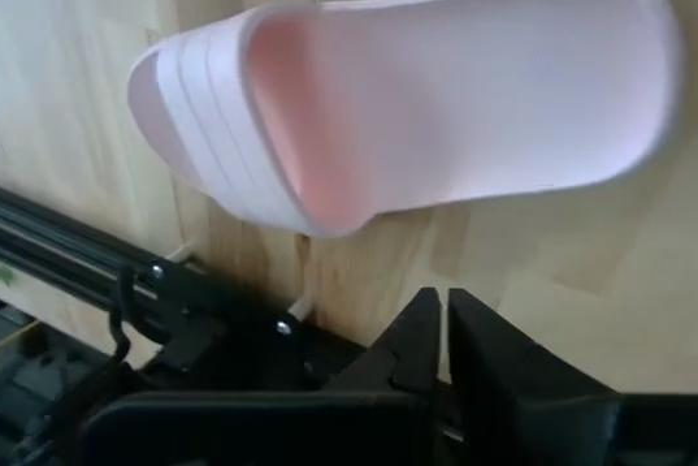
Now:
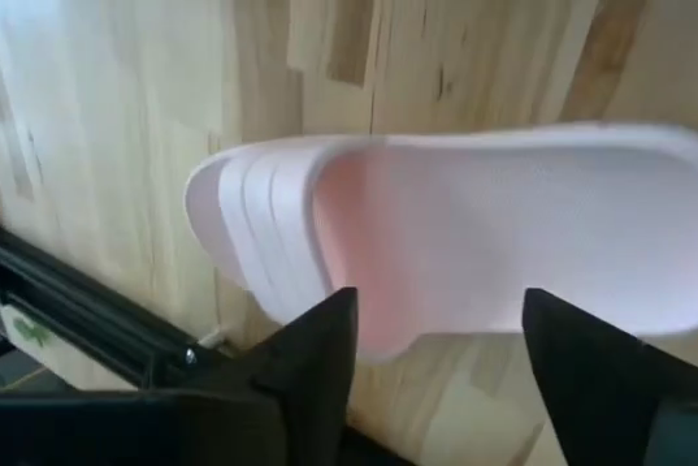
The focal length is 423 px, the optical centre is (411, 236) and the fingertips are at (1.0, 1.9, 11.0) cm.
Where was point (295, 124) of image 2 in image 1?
[234, 7]
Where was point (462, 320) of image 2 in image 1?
[412, 196]
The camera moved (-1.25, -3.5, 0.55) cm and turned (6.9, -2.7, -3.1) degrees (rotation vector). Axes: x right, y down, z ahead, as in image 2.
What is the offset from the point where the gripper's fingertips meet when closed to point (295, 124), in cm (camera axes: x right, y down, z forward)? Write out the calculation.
Same point in image 1: (234, 7)
Lens distortion: small
Without the rotation = (234, 7) rotated by (-6.9, 2.7, 3.1) degrees = (276, 64)
Parallax in y = 64 − 124 = -60 px
Pixels from centre = 64 − 236 = -172 px
Depth = (focal length × move down − pixels from centre × move ahead) / parallax = (423 × (-3.5) − (-172) × 0.55) / (-60) = (-1480.5 − (-94.6)) / (-60) = -1385.9 / (-60) = 23.1 cm
Right of the camera = (x − centre x) × depth / focal length = (295 − 411) × 23.1 / 423 = -6.3 cm
Down from the camera = (y − centre y) × depth / focal length = (124 − 236) × 23.1 / 423 = -6.1 cm
From the fingertips = (right, down, depth) − fingertips = (-6.3, -6.1, 23.1) − (1.0, 1.9, 11.0) = (-7.3, -8.0, 12.1) cm
Between the fingers? no
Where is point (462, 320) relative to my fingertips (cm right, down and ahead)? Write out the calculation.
Same point in image 1: (412, 196)
Lens distortion: small
Without the rotation = (412, 196) rotated by (-6.9, 2.7, 3.1) degrees = (433, 248)
Parallax in y = 248 − 320 = -72 px
Pixels from centre = 248 − 236 = 12 px
Depth = (focal length × move down − pixels from centre × move ahead) / parallax = (423 × (-3.5) − 12 × 0.55) / (-72) = (-1480.5 − 6.6) / (-72) = -1487.1 / (-72) = 20.7 cm
Right of the camera = (x − centre x) × depth / focal length = (462 − 411) × 20.7 / 423 = 2.5 cm
Down from the camera = (y − centre y) × depth / focal length = (320 − 236) × 20.7 / 423 = 4.1 cm
From the fingertips = (right, down, depth) − fingertips = (2.5, 4.1, 20.7) − (1.0, 1.9, 11.0) = (1.5, 2.2, 9.7) cm
Between the fingers? no
